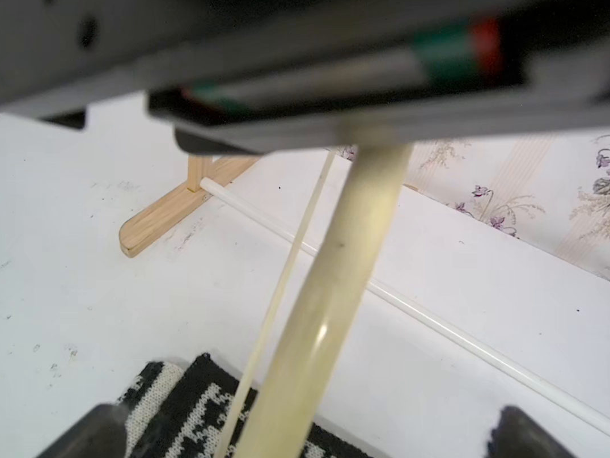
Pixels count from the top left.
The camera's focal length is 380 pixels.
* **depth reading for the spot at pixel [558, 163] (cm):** 50.3
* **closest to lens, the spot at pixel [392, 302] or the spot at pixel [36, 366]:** spot at pixel [36, 366]
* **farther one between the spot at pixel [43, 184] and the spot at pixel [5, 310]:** spot at pixel [43, 184]
